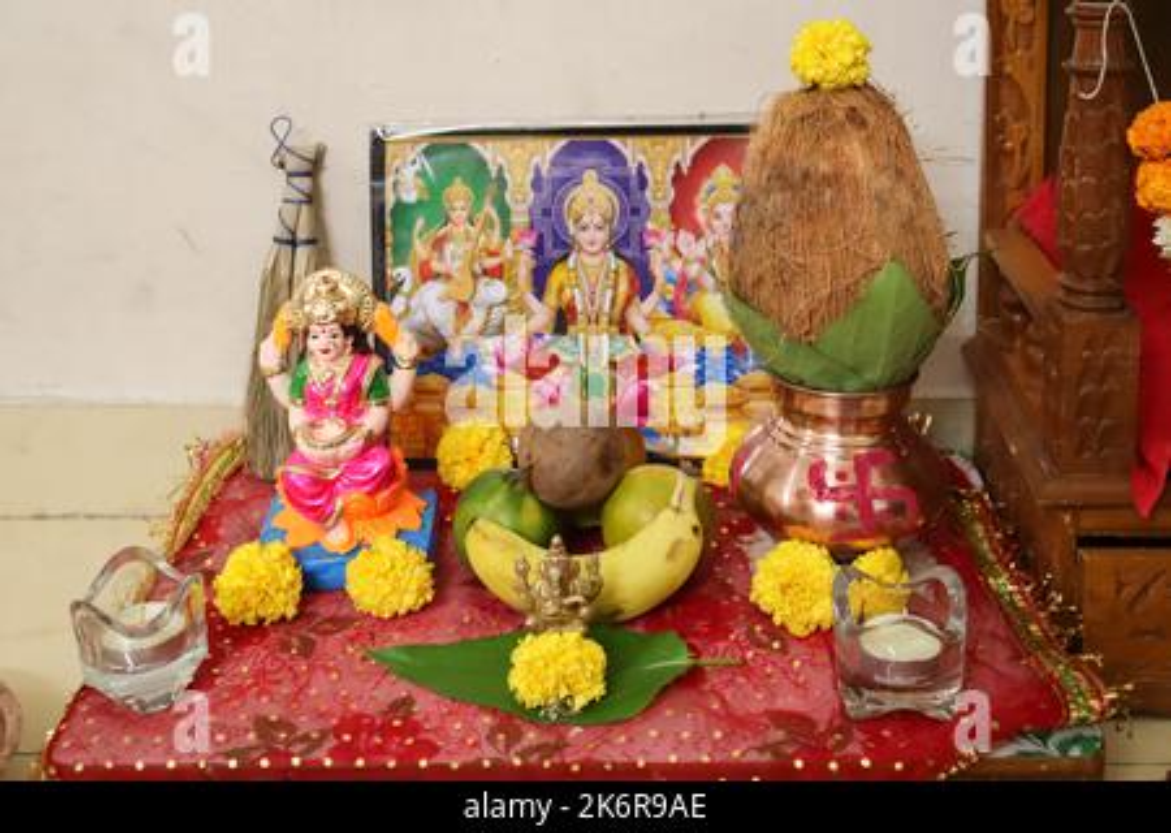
how far away is the yellow banana near (x=618, y=566) from the camera in this shot
Report lengths in m. Format: JSON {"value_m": 1.99}
What's the distance to the brown coconut near (x=831, y=209) from the camera position? Report lengths in m. Format: JSON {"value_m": 2.00}
The point at (x=534, y=81) or the red printed cloth with white dots near (x=677, y=737), which one's closer? Format: JSON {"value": "red printed cloth with white dots near (x=677, y=737)"}
Distance of the broom from the lens? Report lengths in m. Format: JSON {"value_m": 2.27}
